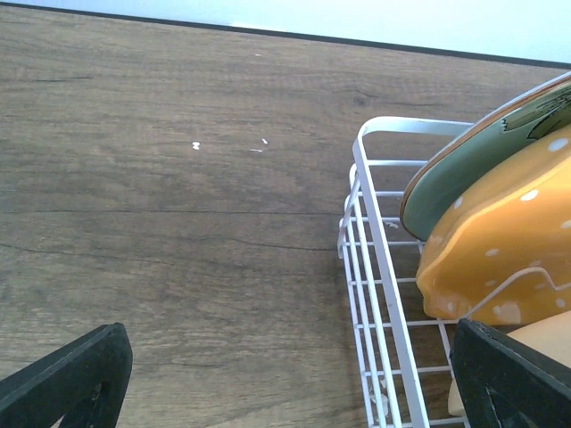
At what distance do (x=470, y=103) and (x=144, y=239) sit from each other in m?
0.37

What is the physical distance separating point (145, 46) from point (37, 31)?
0.10 m

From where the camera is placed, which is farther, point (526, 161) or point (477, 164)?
point (477, 164)

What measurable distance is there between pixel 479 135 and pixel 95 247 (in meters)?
0.25

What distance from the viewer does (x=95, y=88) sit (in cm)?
32.0

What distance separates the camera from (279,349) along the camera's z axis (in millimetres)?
240

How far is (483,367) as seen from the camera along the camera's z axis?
0.263 ft

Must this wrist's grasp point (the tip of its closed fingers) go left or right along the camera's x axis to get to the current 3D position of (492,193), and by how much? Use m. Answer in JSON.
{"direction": "right", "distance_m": 0.090}

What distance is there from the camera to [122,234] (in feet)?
0.85

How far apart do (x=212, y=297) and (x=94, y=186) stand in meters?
0.13

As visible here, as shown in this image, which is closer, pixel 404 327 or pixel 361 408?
pixel 404 327

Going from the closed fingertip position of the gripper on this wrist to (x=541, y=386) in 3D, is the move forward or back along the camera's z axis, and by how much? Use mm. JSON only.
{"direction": "back", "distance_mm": 33}

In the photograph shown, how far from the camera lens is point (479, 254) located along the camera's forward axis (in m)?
0.21

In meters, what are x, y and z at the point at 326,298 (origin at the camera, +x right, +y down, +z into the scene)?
(0.028, 0.061, 0.262)

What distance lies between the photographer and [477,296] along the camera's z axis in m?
0.24

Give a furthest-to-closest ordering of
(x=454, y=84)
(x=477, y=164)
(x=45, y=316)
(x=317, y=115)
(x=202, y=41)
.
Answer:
(x=454, y=84) → (x=202, y=41) → (x=317, y=115) → (x=45, y=316) → (x=477, y=164)

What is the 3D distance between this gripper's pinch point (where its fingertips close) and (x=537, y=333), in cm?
11.5

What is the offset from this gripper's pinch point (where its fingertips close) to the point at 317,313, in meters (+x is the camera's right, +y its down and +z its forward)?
(0.020, 0.036, 0.160)

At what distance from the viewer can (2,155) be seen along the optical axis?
0.27 m

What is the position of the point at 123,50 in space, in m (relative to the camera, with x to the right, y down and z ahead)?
(-0.167, -0.168, 0.349)

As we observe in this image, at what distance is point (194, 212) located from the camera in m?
0.28

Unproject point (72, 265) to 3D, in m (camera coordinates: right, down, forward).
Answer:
(-0.152, 0.034, 0.243)

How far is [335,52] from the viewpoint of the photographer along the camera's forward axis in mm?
400

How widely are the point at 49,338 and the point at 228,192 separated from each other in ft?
0.52

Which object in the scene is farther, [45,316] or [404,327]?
[45,316]

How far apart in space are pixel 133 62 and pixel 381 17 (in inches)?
11.48

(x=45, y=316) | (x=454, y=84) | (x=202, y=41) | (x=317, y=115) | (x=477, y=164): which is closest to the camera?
(x=477, y=164)
